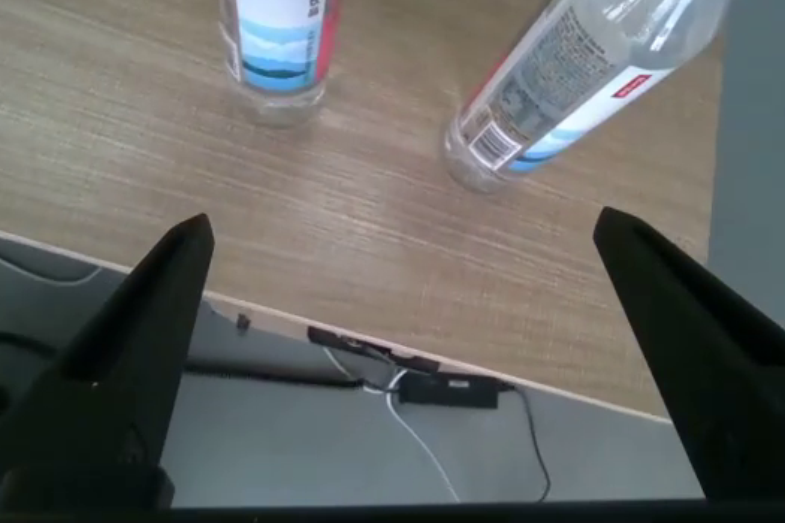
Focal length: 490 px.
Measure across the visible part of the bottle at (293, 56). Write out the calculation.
Physical size ~ 5.1 cm
Edges: (228, 56), (331, 56)
Size in the image = 331 - 228 = 103 px
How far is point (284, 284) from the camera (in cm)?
28.8
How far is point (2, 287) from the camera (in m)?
0.89
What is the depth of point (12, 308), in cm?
88.3
